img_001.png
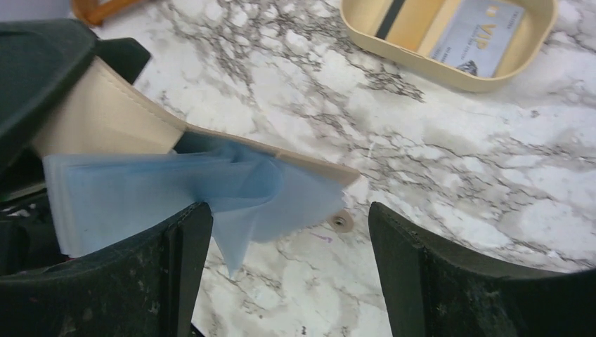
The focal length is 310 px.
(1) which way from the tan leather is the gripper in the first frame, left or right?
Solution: right
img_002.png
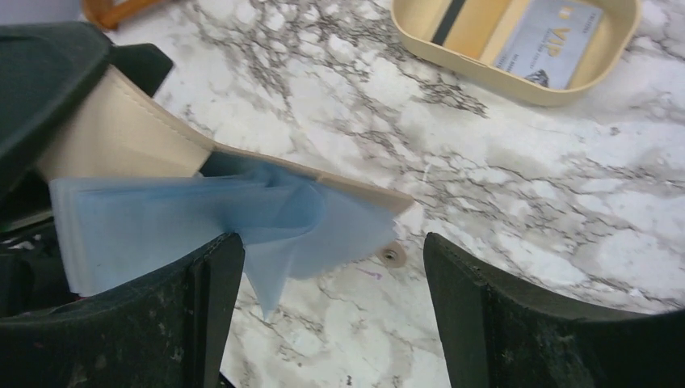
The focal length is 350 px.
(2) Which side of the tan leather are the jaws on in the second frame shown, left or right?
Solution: right
